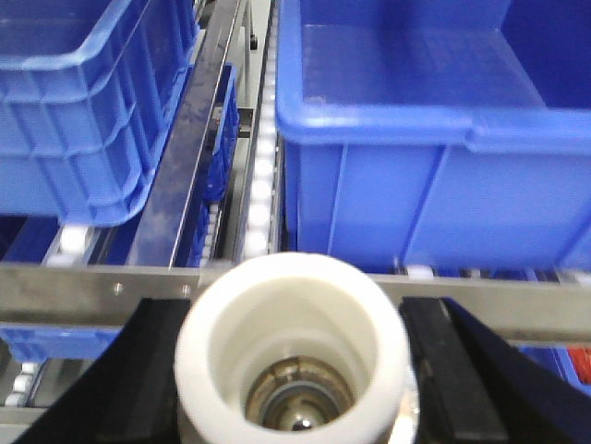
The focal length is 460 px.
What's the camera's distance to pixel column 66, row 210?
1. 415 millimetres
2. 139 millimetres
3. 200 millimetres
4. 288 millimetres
1. 415 millimetres
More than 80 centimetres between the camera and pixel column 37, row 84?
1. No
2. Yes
1. No
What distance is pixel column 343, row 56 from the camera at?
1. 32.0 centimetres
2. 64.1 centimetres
2. 64.1 centimetres
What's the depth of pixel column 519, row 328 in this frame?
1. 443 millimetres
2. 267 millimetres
1. 443 millimetres
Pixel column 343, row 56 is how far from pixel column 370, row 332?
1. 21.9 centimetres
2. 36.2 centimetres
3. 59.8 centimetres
3. 59.8 centimetres
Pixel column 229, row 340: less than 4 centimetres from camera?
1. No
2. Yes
1. No
